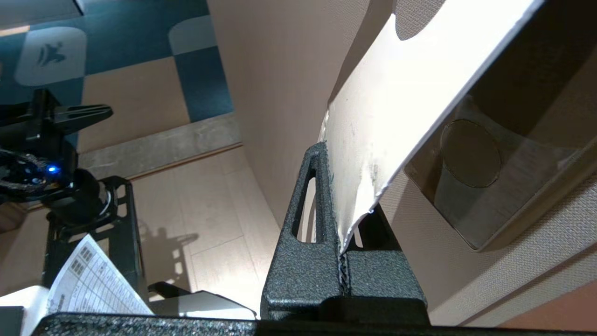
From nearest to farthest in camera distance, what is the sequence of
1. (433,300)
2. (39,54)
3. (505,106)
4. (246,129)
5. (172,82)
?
(505,106) → (433,300) → (246,129) → (172,82) → (39,54)

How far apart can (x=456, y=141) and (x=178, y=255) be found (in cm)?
111.3

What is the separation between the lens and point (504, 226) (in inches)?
5.51

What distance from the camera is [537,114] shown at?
0.360ft

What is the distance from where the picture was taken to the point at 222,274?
1.032 meters

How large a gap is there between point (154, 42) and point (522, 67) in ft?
7.689

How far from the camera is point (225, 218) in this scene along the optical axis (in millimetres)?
1158

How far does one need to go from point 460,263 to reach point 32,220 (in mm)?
1561

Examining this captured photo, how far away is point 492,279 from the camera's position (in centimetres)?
17.9

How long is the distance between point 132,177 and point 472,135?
4.658 ft

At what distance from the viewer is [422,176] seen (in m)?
0.180

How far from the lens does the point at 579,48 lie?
9.2cm

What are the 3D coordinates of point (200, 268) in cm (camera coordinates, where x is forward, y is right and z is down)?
(104.9, -34.3, 33.9)

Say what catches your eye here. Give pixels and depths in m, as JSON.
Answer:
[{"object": "printed sheet", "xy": [93, 285], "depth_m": 0.341}, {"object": "latch plate", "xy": [494, 177], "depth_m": 0.134}]

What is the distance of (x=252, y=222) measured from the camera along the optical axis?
1.138m

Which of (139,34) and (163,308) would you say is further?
(139,34)

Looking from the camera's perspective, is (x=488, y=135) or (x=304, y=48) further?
(x=304, y=48)

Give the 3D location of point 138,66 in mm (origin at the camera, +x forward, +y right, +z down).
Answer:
(1858, -1000, -656)
